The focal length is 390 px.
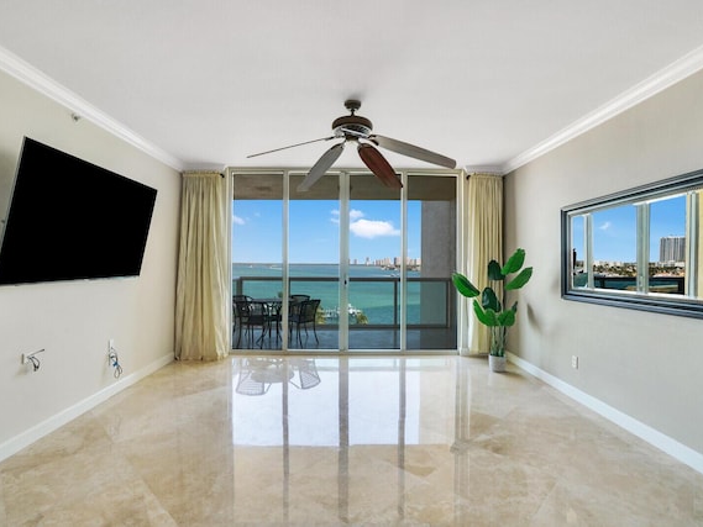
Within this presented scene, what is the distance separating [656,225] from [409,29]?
2185 mm

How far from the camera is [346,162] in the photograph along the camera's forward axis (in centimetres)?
504

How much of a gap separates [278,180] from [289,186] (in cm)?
19

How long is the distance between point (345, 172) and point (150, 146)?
2.36 metres

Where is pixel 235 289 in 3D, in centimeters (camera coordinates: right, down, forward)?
(-162, 36, 549)

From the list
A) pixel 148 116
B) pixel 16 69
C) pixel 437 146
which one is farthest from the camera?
pixel 437 146

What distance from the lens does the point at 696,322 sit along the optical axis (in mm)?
2489

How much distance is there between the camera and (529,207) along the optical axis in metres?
4.59

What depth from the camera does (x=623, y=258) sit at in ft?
10.3

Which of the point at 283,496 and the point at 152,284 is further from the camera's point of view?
the point at 152,284

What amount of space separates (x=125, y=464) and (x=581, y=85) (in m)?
4.00

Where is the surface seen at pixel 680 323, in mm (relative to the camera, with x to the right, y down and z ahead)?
(2168, 400, 2604)

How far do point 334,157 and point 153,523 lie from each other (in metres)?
2.52

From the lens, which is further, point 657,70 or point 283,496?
point 657,70

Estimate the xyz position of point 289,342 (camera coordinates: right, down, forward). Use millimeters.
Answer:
(-857, 1095, 5451)

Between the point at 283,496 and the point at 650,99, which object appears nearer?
the point at 283,496

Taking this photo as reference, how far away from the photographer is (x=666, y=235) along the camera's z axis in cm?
270

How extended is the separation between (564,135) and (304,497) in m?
3.78

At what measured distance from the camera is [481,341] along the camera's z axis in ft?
17.0

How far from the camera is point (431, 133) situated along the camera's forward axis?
386 cm

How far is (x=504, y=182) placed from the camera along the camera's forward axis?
17.2 ft

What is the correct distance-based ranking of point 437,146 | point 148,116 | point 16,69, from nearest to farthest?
point 16,69 < point 148,116 < point 437,146

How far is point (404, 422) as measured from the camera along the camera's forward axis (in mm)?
3100
